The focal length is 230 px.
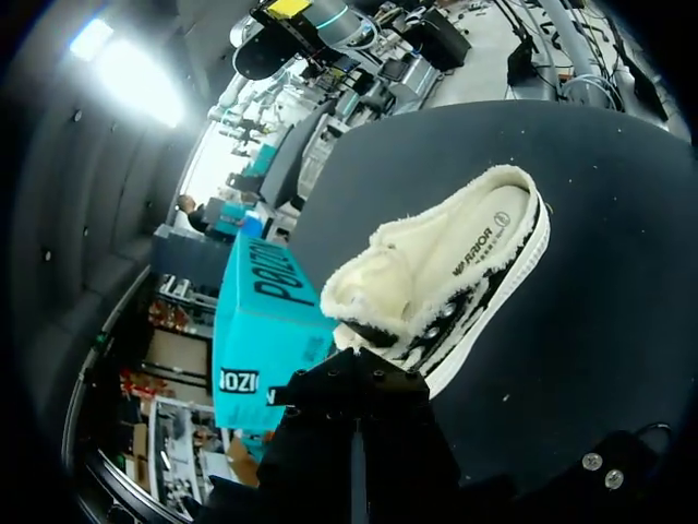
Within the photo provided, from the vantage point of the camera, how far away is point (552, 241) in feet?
0.46

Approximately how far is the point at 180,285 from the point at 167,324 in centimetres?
77.8

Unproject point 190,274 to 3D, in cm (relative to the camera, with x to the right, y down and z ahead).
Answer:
(-123.6, 4.7, 140.5)

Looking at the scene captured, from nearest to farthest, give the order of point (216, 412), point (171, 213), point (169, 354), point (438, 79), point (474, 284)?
point (474, 284) < point (216, 412) < point (438, 79) < point (169, 354) < point (171, 213)

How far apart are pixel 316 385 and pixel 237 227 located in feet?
6.18

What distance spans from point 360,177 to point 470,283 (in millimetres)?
371

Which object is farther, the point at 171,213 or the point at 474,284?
the point at 171,213

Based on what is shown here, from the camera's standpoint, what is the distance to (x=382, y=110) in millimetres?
1863

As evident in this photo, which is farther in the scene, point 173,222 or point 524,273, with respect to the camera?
point 173,222

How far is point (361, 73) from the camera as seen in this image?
1669mm

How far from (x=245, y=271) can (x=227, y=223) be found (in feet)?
5.18

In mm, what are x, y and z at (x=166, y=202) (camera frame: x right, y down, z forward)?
(-4088, -1421, 3581)

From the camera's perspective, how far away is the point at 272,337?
0.29 meters

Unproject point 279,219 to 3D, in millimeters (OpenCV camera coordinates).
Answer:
(-434, -277, 1255)

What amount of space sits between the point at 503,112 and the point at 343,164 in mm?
395

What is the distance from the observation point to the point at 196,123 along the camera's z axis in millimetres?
3130

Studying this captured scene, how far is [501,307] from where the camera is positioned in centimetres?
16.8

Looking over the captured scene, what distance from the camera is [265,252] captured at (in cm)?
49.9

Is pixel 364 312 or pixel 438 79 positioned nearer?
pixel 364 312

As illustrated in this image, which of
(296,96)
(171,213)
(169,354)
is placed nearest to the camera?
(169,354)

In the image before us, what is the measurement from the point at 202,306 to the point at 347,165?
12.314 ft

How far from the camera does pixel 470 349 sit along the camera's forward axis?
17.9cm

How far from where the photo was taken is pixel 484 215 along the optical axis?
0.17 m
